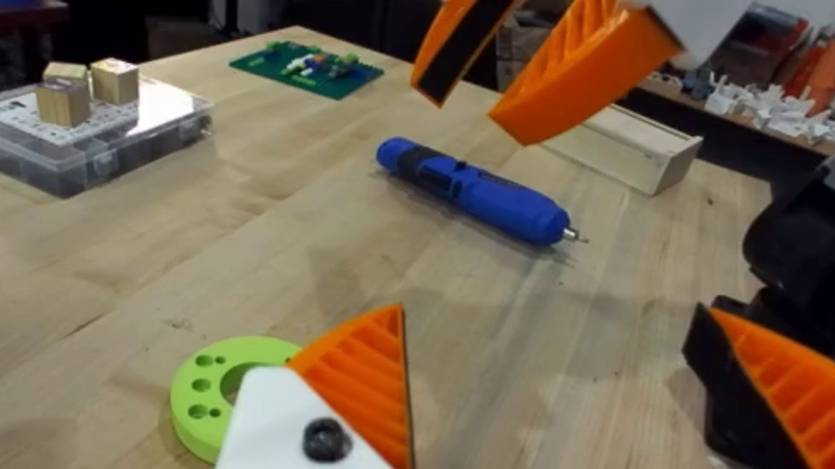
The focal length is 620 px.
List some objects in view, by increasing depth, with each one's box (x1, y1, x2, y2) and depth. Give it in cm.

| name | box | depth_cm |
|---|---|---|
| lime green plastic ring | [170, 336, 300, 464] | 33.8 |
| small wooden block | [36, 78, 90, 128] | 49.4 |
| small wooden block | [43, 61, 87, 82] | 51.3 |
| small wooden block | [92, 58, 140, 106] | 54.0 |
| blue electric screwdriver | [377, 138, 588, 246] | 55.1 |
| white wooden box | [544, 106, 702, 196] | 70.3 |

